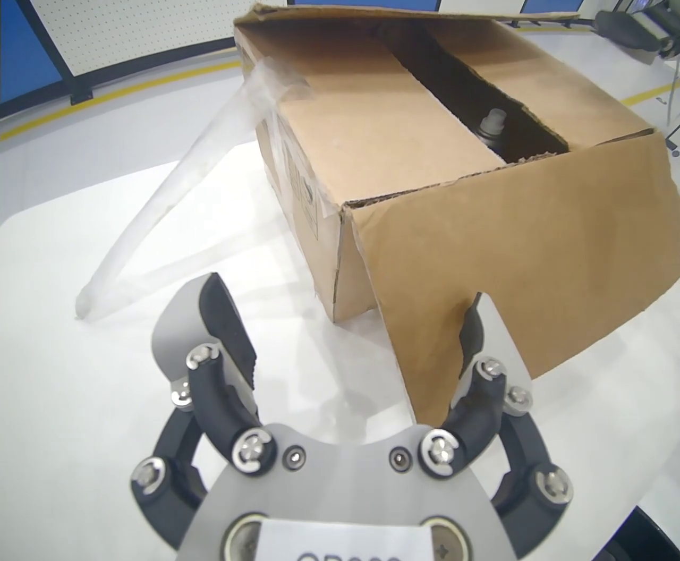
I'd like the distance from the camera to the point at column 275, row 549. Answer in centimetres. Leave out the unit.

4.5

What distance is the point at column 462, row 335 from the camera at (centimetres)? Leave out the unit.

11.5

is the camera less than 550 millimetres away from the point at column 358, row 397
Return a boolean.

True

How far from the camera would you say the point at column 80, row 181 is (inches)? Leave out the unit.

45.1

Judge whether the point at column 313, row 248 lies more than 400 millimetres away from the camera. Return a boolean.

False

